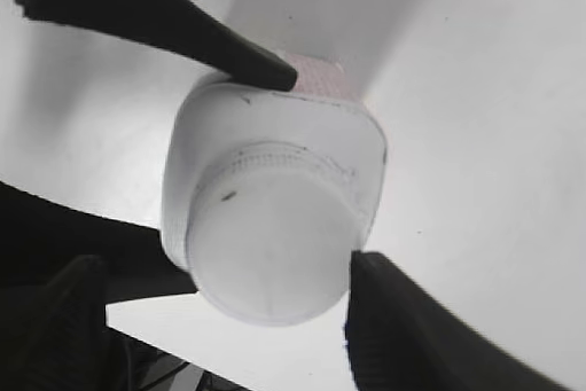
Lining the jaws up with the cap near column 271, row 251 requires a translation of 0.9 cm right and 1.0 cm up.
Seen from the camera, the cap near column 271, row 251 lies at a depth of 11.9 cm.
